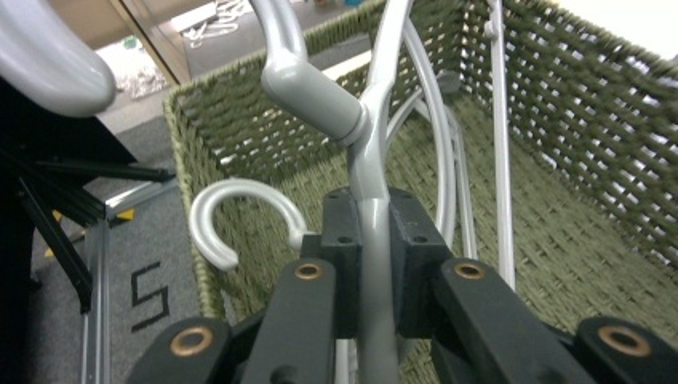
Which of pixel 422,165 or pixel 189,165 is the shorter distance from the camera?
pixel 189,165
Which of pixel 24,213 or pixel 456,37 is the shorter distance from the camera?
pixel 456,37
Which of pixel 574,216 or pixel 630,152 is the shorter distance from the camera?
pixel 630,152
